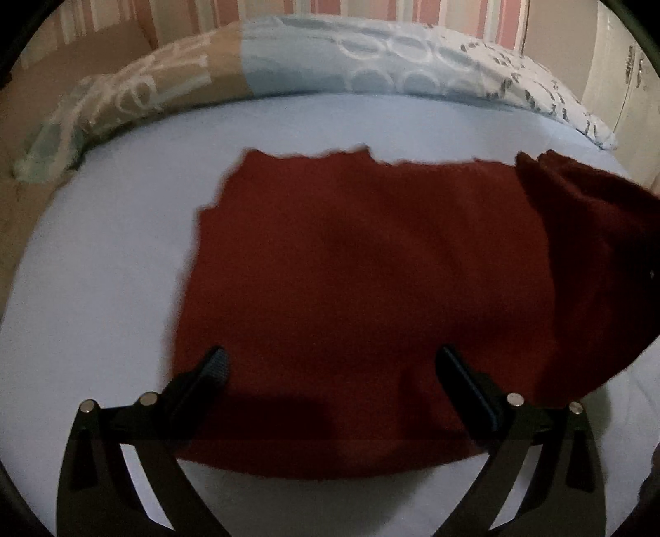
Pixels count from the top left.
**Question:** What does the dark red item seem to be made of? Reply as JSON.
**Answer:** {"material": "fabric"}

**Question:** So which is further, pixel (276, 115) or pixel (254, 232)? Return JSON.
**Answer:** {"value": "pixel (276, 115)"}

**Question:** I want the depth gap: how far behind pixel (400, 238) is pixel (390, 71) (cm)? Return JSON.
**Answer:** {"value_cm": 20.0}

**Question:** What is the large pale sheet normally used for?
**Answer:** It is normally used to cover a mattress.

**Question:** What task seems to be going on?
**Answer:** The gripper seems to be folding or spreading out a cloth item on a bed.

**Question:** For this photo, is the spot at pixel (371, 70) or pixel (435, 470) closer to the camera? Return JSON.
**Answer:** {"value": "pixel (435, 470)"}

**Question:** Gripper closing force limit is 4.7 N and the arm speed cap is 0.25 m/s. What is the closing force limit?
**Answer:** The gripper closing force limit is 4.7 N.

